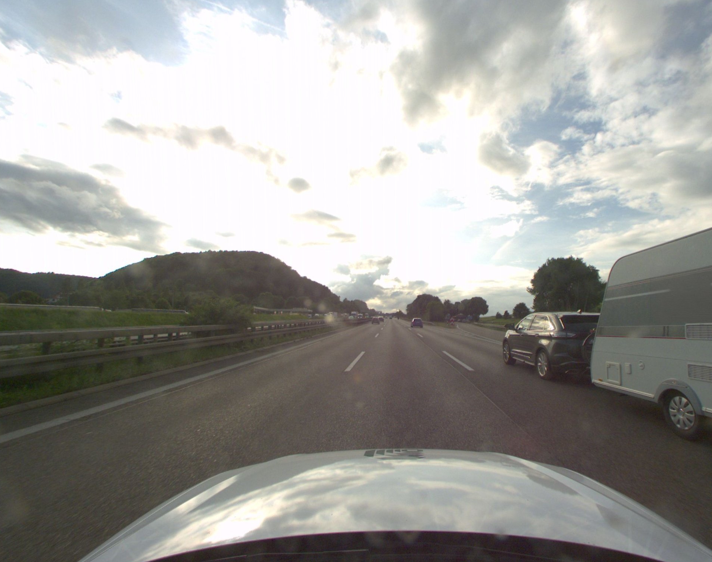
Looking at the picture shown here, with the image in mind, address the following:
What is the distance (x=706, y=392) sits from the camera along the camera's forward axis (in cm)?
362

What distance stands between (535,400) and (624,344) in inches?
67.0

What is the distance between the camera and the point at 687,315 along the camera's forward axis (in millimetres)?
3952

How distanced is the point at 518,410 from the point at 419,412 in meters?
1.58

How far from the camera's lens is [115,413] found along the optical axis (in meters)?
6.09

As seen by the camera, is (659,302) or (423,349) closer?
(659,302)

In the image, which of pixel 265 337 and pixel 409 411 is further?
pixel 265 337

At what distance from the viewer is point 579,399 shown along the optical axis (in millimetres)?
6031

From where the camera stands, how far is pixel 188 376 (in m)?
9.82

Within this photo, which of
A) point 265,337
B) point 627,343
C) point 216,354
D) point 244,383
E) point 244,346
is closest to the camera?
point 627,343

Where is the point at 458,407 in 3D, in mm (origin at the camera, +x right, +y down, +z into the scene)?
(1718, 2079, 5728)

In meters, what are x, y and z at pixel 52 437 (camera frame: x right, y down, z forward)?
(-3.97, 2.05, 4.99)

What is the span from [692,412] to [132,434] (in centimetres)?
710

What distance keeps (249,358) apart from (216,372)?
146 inches

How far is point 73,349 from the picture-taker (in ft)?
27.0

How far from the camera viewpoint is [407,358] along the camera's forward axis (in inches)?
515

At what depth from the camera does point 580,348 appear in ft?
21.7

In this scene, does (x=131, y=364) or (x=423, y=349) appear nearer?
(x=131, y=364)

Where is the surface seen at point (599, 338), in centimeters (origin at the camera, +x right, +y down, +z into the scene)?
(463, 107, 639)

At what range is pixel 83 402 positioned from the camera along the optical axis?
7.01 metres

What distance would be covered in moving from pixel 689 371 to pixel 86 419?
8343 millimetres

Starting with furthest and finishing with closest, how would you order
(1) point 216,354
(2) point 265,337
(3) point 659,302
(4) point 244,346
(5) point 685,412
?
1. (2) point 265,337
2. (4) point 244,346
3. (1) point 216,354
4. (3) point 659,302
5. (5) point 685,412

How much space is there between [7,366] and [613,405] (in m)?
10.3
